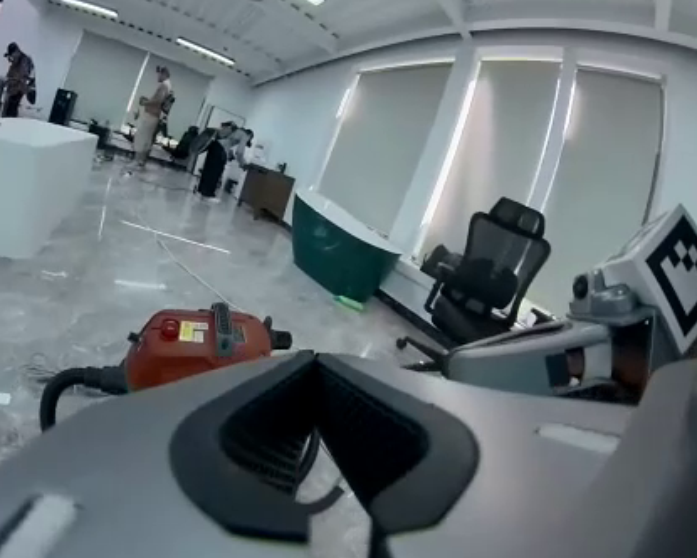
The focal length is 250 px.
**Question:** If you measured straight from the surface at <353, 197> to the surface at <86, 303> with a ruler, what would you get? I need it in metres. Answer in a sentence.
**Answer:** The straight-line distance between the surface at <353, 197> and the surface at <86, 303> is 2.73 m.

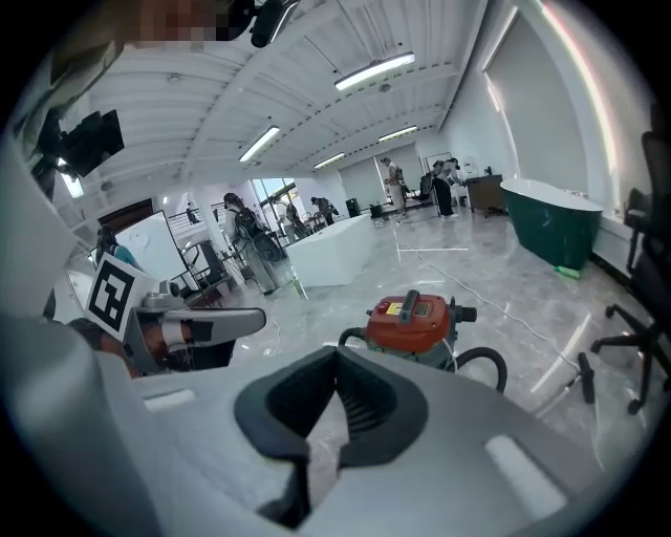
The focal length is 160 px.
**Question:** If you measured straight from the surface at <305, 130> to the surface at <211, 358> with a ruler, what would you get? I need it in metres. Answer in a sentence.
**Answer:** The straight-line distance between the surface at <305, 130> and the surface at <211, 358> is 4.43 m.

